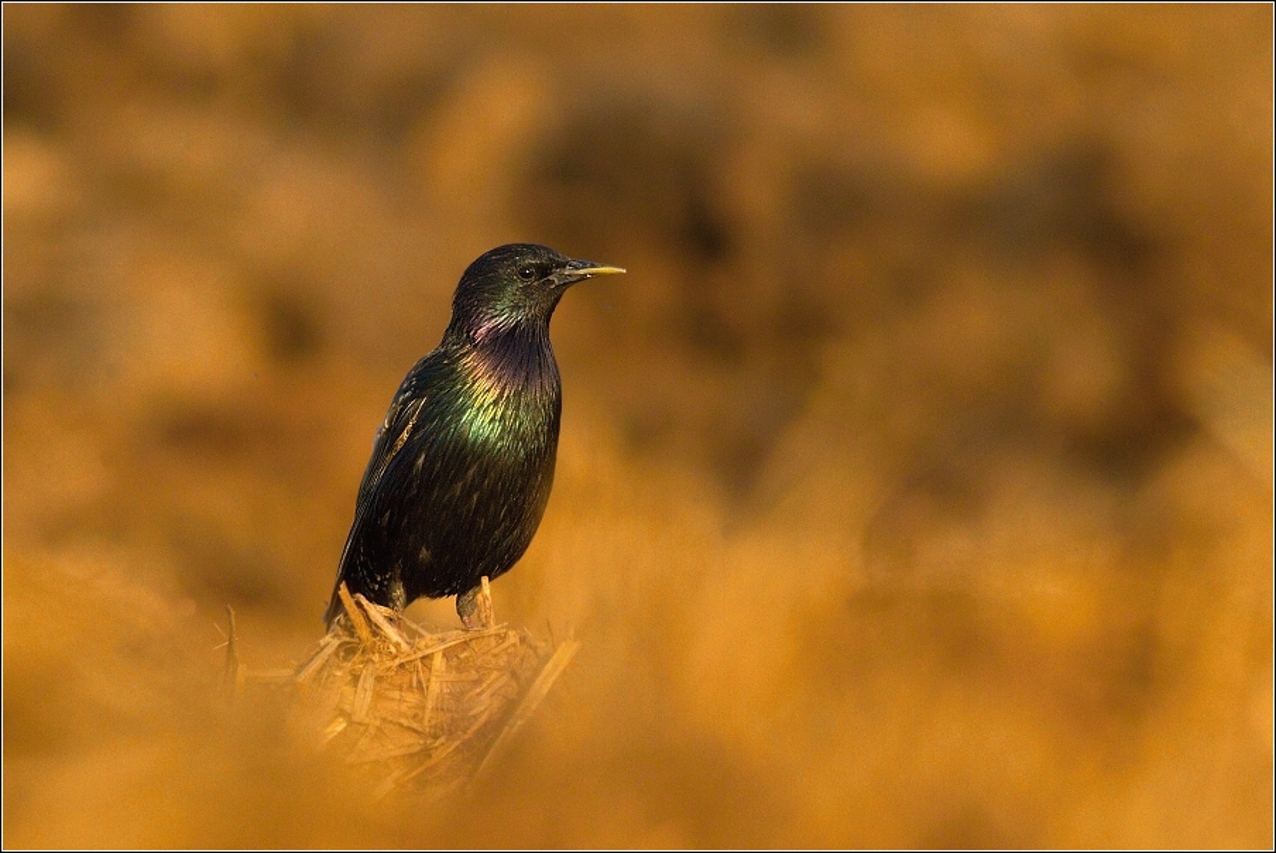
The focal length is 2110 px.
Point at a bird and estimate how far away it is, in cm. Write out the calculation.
Pixel: (466, 441)
Opposite edges: (395, 610), (545, 246)
Size in pixels = sqrt((545 - 395)^2 + (610 - 246)^2) = 394 px
Physical size ≈ 17.0 cm
Distance from the camera = focal length * physical size / size in pixels = 2110 * 17.0 / 394 = 91.0 cm
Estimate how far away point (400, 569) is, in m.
0.927
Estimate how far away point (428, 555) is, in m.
0.919
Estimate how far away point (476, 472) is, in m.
0.895
